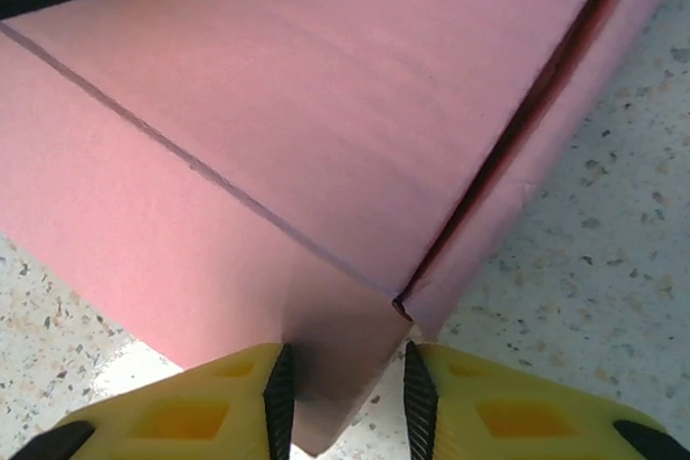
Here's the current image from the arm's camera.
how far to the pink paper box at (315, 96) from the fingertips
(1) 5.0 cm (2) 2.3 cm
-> 1
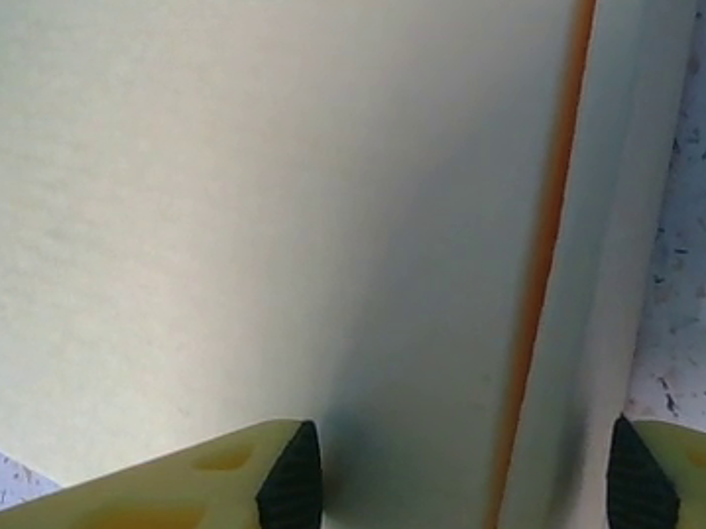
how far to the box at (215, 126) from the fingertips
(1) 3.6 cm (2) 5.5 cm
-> 2
